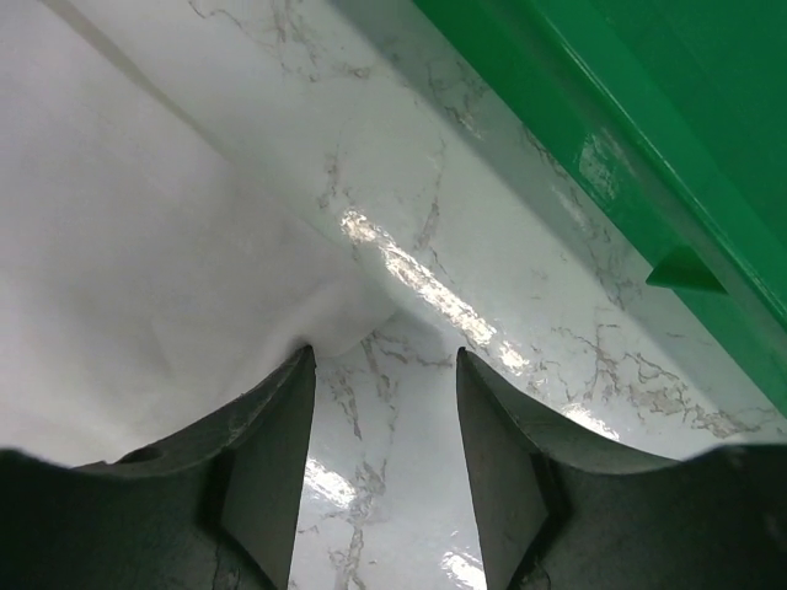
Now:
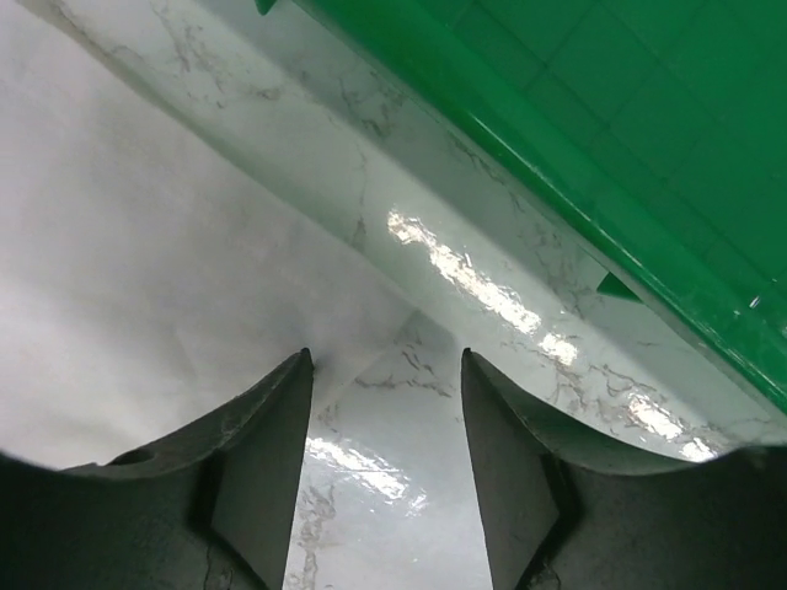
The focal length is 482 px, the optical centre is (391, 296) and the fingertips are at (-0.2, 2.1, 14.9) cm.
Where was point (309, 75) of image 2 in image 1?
[399, 58]
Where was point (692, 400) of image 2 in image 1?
[708, 389]
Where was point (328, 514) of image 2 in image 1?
[379, 490]
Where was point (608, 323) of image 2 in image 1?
[643, 315]
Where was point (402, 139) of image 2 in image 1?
[479, 128]
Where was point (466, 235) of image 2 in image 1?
[528, 225]
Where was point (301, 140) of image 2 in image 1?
[387, 120]
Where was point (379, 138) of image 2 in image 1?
[459, 125]
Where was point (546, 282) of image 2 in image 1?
[595, 273]
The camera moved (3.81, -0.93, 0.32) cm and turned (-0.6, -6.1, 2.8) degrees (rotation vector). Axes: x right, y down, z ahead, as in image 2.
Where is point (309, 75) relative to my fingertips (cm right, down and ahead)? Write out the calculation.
Same point in image 1: (399, 58)
Lens distortion: small
With the camera's turn undone = (399, 58) rotated by (0.6, 6.1, -2.8) degrees = (439, 49)
Shift in x = 439 − 309 = 130 px
Pixels from centre = 439 − 391 = 48 px
Depth = (focal length × move right − pixels from centre × move ahead) ÷ shift = (482 × 3.81 − 48 × 0.32) ÷ 130 = (1836.42 − 15.36) ÷ 130 = 1821.06 ÷ 130 = 14.0 cm
Right of the camera = (x − centre x) × depth ÷ focal length = (309 − 391) × 14.0 ÷ 482 = -2.4 cm
Down from the camera = (y − centre y) × depth ÷ focal length = (75 − 296) × 14.0 ÷ 482 = -6.4 cm
From the fingertips = (right, down, depth) − fingertips = (-2.4, -6.4, 14.0) − (-0.2, 2.1, 14.9) = (-2.2, -8.5, -0.9) cm
Between the fingers? no
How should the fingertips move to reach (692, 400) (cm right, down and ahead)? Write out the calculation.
Same point in image 1: (708, 389)
Lens distortion: small
With the camera's turn undone = (708, 389) rotated by (0.6, 6.1, -2.8) degrees = (791, 373)
Shift in x = 791 − 692 = 99 px
Pixels from centre = 791 − 391 = 400 px
Depth = (focal length × move right − pixels from centre × move ahead) ÷ shift = (482 × 3.81 − 400 × 0.32) ÷ 99 = (1836.42 − 128) ÷ 99 = 1708.42 ÷ 99 = 17.3 cm
Right of the camera ≈ 11.0 cm
Down from the camera ≈ 3.8 cm
From the fingertips = (right, down, depth) − fingertips = (11.0, 3.8, 17.3) − (-0.2, 2.1, 14.9) = (11.2, 1.7, 2.4) cm
Between the fingers? no
